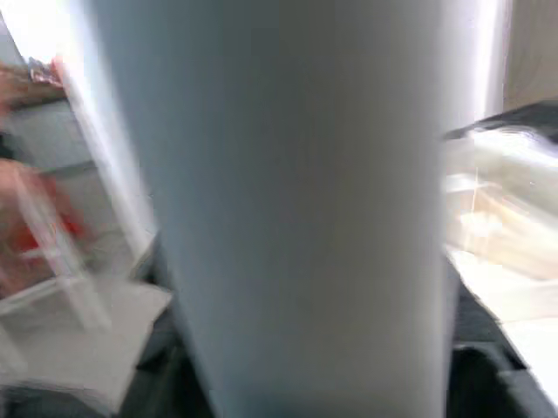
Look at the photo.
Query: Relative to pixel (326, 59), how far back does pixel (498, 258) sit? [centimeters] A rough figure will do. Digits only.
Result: 31
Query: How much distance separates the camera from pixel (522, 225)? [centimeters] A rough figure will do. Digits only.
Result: 38
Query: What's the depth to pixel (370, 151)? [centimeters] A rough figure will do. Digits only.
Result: 4
